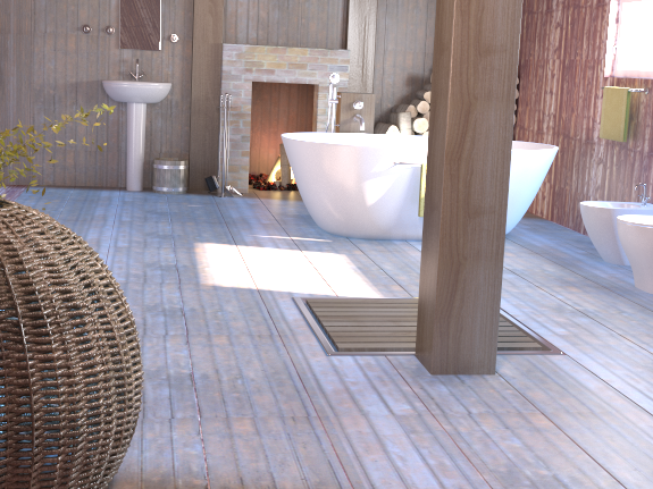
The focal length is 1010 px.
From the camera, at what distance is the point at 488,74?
3.68 m

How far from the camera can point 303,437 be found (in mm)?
3156

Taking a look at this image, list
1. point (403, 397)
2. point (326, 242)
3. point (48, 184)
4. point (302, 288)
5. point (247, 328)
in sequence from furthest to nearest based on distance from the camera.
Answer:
1. point (48, 184)
2. point (326, 242)
3. point (302, 288)
4. point (247, 328)
5. point (403, 397)

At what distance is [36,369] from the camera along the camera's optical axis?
2274 mm

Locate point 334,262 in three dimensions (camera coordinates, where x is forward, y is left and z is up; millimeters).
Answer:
(5952, -47, -106)

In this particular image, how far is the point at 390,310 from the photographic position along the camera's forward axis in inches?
189

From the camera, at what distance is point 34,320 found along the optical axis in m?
2.30

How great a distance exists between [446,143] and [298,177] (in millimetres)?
3217

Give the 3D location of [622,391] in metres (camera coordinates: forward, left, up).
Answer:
(3.76, -1.10, -0.55)

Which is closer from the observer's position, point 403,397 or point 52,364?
point 52,364

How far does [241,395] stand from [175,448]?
1.74 ft

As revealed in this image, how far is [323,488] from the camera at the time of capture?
2786 mm

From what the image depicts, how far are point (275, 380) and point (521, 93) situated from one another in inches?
227

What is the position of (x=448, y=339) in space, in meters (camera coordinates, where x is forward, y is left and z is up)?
(3.84, -0.46, -0.36)

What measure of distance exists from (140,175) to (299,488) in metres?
6.23

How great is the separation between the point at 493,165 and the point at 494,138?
97 mm

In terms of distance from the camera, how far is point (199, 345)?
13.5 ft

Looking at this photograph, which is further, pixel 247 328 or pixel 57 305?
pixel 247 328

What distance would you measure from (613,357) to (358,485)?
1789 mm

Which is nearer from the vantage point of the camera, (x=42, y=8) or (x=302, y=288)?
(x=302, y=288)

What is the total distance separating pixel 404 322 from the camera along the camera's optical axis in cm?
459

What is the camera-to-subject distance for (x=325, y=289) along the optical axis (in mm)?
5222

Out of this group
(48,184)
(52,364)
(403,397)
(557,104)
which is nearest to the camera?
(52,364)
